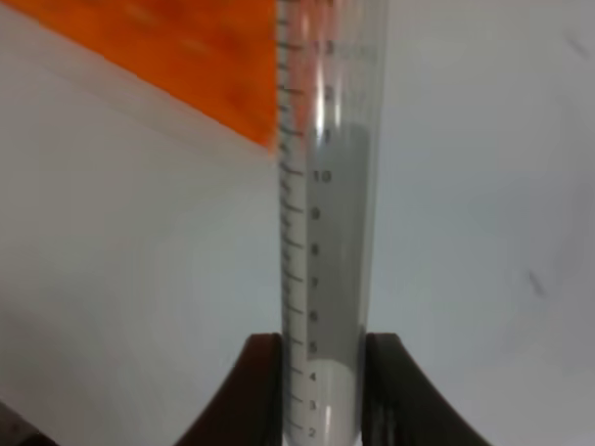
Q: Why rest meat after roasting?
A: Resting helps the meat hold on to more of its juices when it's cut.
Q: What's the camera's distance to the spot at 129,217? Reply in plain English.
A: Estimated at 37.7 cm.
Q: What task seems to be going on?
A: A gripper seems to be holding or moving a clear graduated tube.
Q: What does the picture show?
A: A clear tube with black graduation marks and numbers is held between dark gripper fingers above a pale surface.
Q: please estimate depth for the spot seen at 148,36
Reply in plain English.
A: Depth: 34.9 cm.
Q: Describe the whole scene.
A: A clear, graduated tube stretches from the top of the view down to a pair of dark gripper fingers at the bottom. Behind it is a blurry, pale surface, with a bright orange object at the upper left.
